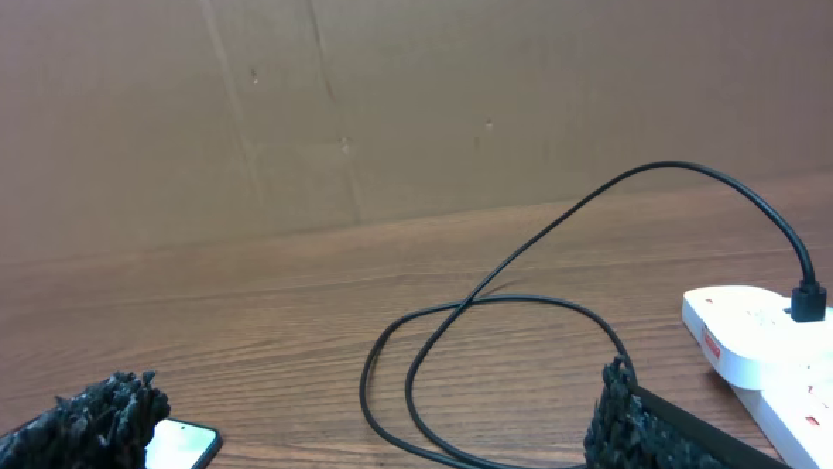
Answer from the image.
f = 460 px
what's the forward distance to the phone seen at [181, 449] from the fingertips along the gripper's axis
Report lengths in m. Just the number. 0.163
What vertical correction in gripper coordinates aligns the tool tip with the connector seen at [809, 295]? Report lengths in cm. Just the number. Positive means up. -6.4
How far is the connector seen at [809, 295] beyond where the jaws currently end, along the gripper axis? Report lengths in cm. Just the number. 14.0
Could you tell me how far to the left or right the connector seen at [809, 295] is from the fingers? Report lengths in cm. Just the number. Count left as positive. -23.5
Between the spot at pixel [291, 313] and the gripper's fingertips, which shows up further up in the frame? the spot at pixel [291, 313]
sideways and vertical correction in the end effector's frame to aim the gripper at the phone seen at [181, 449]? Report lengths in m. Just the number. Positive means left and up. (+0.144, -0.212)
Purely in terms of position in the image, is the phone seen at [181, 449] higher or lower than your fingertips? lower
